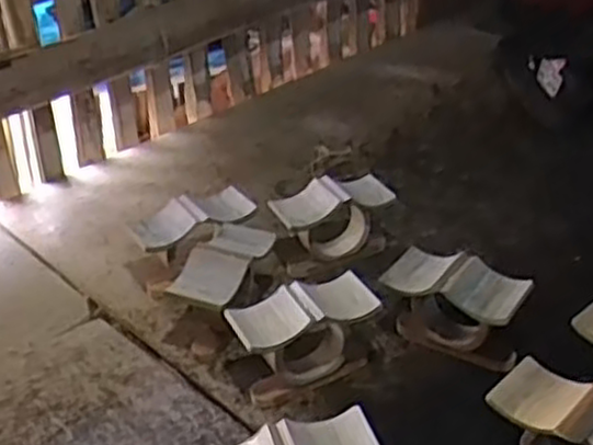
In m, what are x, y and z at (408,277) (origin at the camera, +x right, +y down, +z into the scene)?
(0.091, 0.045, 0.654)

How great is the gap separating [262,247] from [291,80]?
1.741 ft

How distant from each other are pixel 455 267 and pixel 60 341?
0.348m

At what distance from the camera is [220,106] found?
44.17 inches

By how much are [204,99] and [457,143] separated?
1.122 feet

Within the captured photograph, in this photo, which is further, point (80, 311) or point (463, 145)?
point (463, 145)

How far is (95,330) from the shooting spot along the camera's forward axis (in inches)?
28.50

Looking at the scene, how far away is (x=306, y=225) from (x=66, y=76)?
1.120 ft

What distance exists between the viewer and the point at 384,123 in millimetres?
1068

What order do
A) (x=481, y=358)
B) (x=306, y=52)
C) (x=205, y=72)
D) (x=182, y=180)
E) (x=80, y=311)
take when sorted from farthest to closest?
(x=306, y=52)
(x=205, y=72)
(x=182, y=180)
(x=80, y=311)
(x=481, y=358)

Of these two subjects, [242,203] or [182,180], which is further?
[182,180]

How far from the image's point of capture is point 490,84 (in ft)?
3.707

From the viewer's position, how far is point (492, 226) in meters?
0.835

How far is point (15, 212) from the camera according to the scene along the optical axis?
913 millimetres

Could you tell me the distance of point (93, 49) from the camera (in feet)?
2.956

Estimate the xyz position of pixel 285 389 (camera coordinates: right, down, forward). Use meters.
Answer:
(-0.009, 0.132, 0.637)

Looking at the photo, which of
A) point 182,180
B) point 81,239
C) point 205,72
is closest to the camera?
point 81,239

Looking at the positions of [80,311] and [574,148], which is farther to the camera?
[574,148]

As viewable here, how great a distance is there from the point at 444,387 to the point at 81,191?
1.657ft

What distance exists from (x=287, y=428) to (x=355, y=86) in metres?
0.738

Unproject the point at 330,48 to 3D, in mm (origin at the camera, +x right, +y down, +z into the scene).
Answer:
(52, -266, 1251)

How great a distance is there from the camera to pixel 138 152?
1.014m

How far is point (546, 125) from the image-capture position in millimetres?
995
